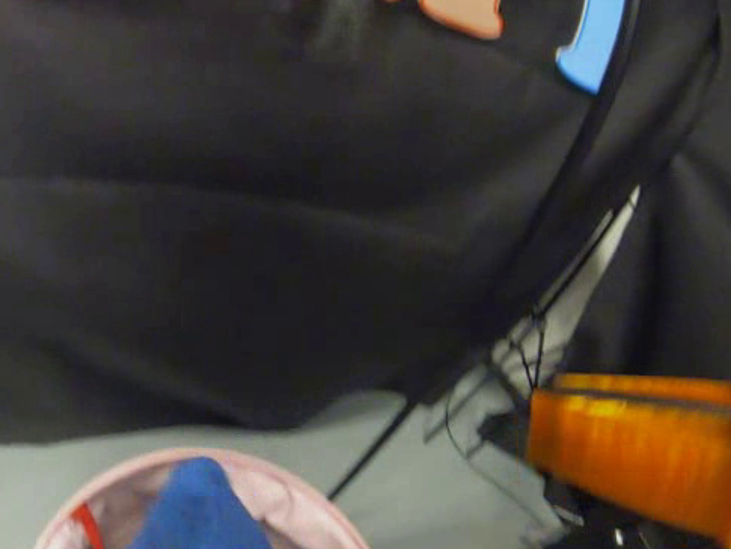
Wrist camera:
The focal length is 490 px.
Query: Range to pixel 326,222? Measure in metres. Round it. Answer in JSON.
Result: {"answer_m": 0.66}
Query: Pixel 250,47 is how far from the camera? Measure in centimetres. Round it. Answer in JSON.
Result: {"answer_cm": 48}
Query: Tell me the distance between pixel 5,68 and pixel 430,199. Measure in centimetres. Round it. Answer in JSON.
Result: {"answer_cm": 58}
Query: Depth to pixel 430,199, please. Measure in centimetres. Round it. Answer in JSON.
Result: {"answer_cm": 71}
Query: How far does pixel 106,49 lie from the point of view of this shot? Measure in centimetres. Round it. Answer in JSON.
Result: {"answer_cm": 41}
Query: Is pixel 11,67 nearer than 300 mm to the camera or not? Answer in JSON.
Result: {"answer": false}
